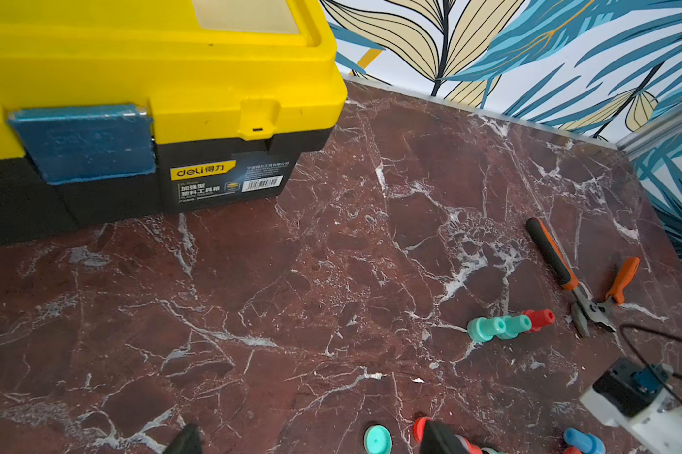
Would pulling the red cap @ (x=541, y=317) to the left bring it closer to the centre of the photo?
Yes.
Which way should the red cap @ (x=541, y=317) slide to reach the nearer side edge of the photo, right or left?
Right.
